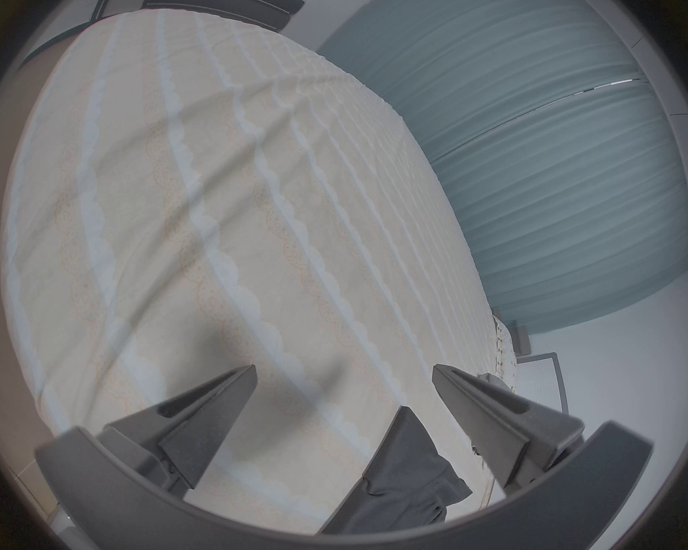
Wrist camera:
is point (512, 302) closer than 53 cm to the camera
=> no
Estimate, in the real 3D scene, the distance from point (512, 302) to point (413, 126). (Unit: centimetres)
=> 165 cm
What's the distance to point (413, 126) from the camera position? (Unit: centimetres)
=> 119 cm
Please give distance of point (448, 319) from point (324, 371). (Unit: centimetres)
=> 36 cm
From this vantage point, how far off is point (428, 403)? (Unit: centimetres)
=> 25 cm
point (324, 371) or point (448, 319) nearer to camera
=> point (324, 371)
From this vantage point, how far off is point (371, 213)? (Unit: centimetres)
=> 28 cm
